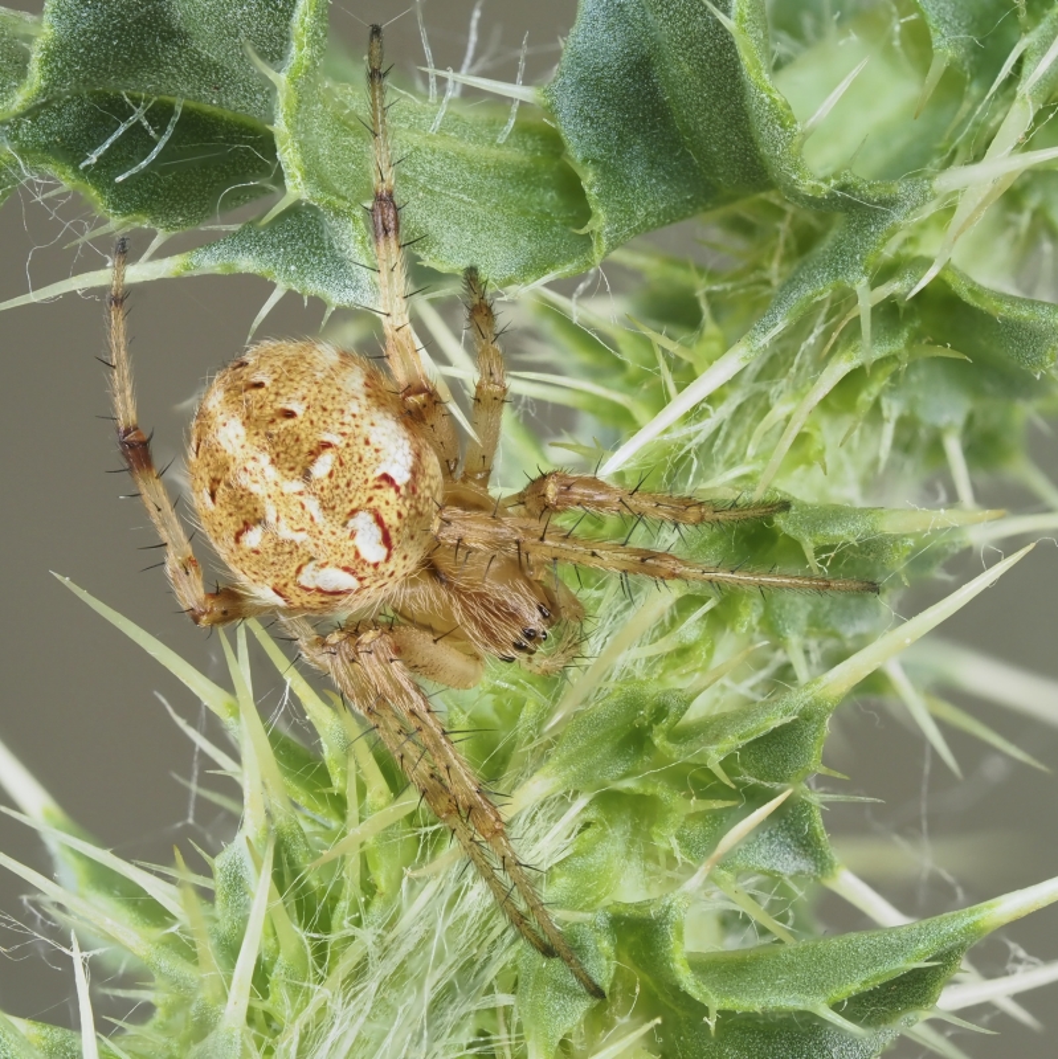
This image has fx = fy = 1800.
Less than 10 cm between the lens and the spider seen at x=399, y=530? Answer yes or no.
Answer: Yes.
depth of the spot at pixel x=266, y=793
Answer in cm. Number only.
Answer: 3.4
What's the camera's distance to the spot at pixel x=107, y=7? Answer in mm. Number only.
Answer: 33
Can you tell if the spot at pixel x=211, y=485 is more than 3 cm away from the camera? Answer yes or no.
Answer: Yes.
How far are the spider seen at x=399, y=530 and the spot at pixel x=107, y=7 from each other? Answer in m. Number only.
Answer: 0.014
